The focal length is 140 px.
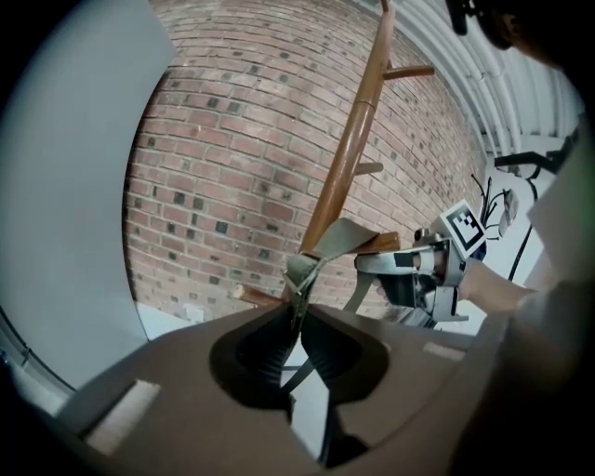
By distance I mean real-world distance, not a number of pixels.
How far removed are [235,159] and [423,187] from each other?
922mm

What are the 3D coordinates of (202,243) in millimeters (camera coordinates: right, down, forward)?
(-364, 12, 464)

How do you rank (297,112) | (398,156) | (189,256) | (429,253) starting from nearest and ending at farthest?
(429,253), (297,112), (189,256), (398,156)

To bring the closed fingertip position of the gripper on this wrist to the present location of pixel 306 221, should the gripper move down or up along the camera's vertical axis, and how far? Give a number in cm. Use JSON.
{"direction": "up", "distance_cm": 12.2}

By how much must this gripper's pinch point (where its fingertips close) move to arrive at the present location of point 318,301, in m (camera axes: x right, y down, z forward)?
(0.089, 0.268, 0.579)

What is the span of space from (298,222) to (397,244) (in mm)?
426

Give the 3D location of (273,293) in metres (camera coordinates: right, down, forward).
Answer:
(-0.117, 0.243, 0.607)

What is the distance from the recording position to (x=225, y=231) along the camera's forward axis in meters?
0.470

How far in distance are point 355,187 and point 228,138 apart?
0.495 meters

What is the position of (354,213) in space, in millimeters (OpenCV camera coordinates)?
(229, -110, 557)

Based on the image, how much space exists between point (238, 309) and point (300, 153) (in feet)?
2.336

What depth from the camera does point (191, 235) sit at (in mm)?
444

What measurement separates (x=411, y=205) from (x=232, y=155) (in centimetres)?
84.4

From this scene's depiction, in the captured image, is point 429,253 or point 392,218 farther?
point 392,218

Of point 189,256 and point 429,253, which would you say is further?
point 189,256

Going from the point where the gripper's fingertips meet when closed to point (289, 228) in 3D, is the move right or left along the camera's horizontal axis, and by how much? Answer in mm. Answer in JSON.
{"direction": "left", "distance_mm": 46}

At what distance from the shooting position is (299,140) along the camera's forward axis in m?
0.421

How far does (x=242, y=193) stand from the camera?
17.42 inches

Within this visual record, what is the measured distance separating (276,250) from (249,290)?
15.74 inches

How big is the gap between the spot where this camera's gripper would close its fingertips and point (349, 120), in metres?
0.217

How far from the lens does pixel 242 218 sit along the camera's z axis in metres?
0.469

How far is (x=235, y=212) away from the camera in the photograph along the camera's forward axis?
0.458 meters

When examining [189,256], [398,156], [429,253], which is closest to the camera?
[429,253]

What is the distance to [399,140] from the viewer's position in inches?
19.29

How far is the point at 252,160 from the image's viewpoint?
0.413m

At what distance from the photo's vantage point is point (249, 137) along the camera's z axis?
15.15 inches

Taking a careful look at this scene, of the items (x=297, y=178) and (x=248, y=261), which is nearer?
(x=297, y=178)
